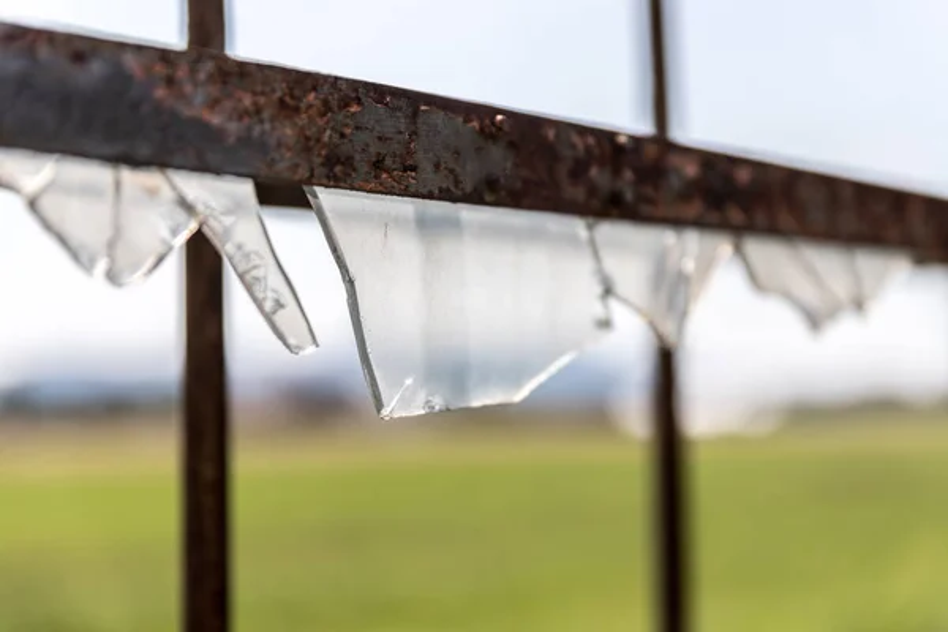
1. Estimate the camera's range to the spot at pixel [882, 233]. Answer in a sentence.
Judging by eye, the spot at pixel [882, 233] is 621 mm from the camera.
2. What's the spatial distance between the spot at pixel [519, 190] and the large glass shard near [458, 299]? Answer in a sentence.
Between the spot at pixel [519, 190] and the large glass shard near [458, 299], the distance is 52 mm.
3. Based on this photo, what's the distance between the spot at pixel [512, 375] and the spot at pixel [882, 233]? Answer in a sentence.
The spot at pixel [882, 233] lies at a distance from the spot at pixel [512, 375] of about 171 mm.
